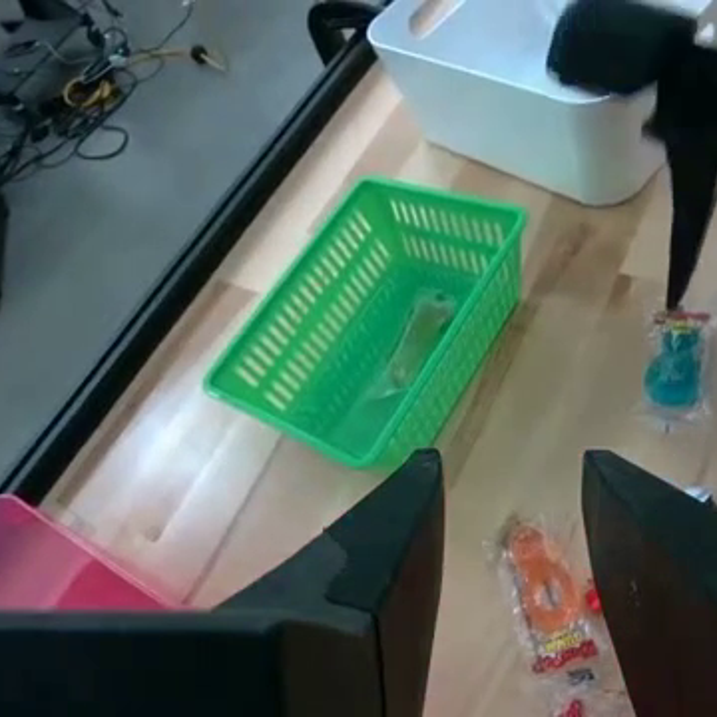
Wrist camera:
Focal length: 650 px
Compute the displacement from the fingertips to the pink bin at [14, 564] in the end-effector frame. (in cm) Leave out the unit. Positive means right and up and forward.

[-23.5, -15.1, 17.4]

